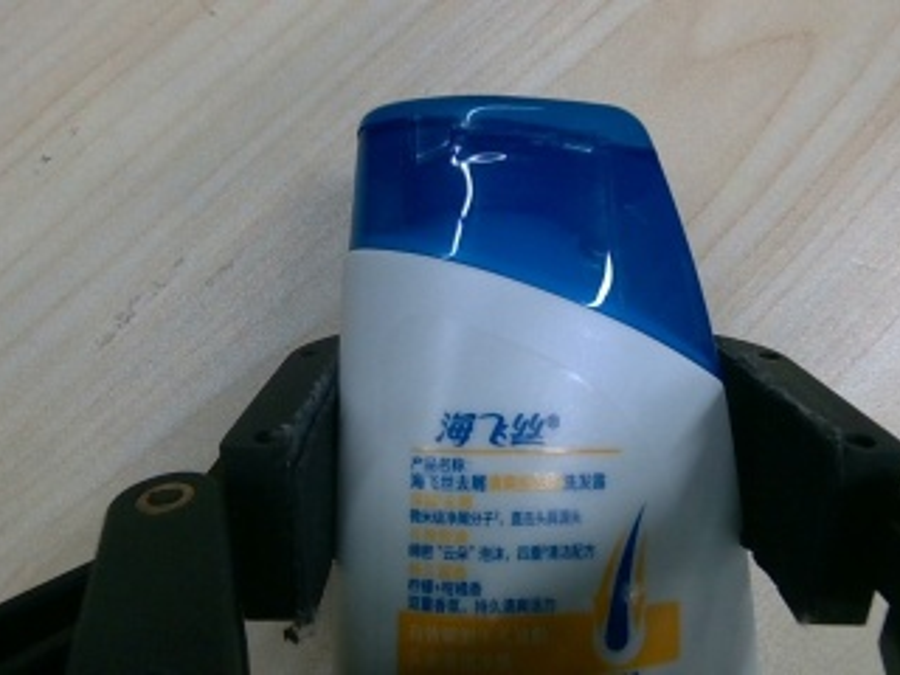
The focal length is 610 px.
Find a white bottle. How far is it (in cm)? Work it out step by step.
Pixel: (521, 465)
Edges: (338, 385), (721, 385)
Apparent size = 721 - 338 = 383 px
True size ≈ 4.7 cm
Depth = focal length * true size / apparent size = 610 * 4.7 / 383 = 7.5 cm
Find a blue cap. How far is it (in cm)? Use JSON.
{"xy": [521, 198], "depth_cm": 7.0}
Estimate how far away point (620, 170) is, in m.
0.072
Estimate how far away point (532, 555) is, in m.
0.069
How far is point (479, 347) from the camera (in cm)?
6.8
